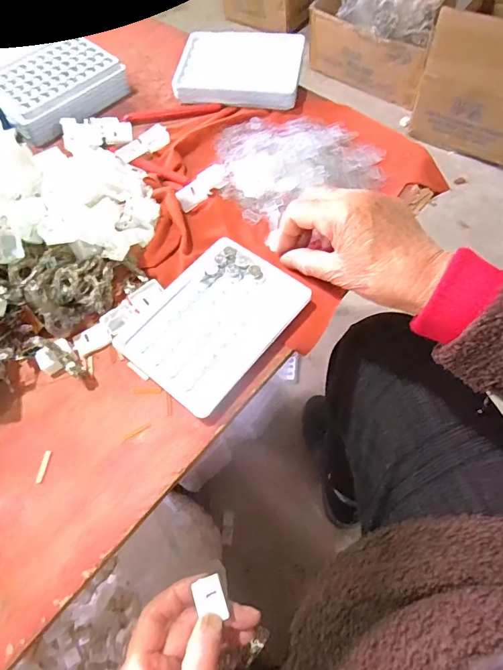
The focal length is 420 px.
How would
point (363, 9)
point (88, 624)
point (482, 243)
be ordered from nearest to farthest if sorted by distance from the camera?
1. point (88, 624)
2. point (482, 243)
3. point (363, 9)

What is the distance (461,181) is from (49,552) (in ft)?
3.914

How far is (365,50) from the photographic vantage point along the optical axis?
3.859 ft

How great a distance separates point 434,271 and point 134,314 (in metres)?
0.224

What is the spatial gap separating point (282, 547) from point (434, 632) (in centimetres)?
50.0

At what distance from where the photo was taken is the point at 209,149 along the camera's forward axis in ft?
1.393

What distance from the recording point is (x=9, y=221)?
0.319m

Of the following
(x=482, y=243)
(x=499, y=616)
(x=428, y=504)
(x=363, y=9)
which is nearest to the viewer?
(x=499, y=616)

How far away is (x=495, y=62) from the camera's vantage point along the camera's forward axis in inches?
36.65

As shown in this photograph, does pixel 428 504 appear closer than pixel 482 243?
Yes

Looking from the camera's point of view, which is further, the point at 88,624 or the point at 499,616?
the point at 88,624

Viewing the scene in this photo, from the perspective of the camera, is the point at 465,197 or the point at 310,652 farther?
the point at 465,197

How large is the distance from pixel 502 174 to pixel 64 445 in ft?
3.974

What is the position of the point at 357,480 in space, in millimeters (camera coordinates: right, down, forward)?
(110, 150, 431)

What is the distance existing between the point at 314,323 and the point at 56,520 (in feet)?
0.750

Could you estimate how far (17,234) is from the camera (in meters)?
0.324

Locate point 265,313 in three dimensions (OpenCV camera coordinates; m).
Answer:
(0.011, -0.017, 0.328)

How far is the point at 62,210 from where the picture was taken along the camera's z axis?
1.117 ft

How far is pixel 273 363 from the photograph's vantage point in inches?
12.63

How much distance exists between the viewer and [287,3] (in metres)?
1.389

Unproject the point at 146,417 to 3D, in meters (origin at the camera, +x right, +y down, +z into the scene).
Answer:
(-0.076, 0.060, 0.303)

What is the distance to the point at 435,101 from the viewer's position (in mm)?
1061

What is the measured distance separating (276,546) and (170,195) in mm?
626
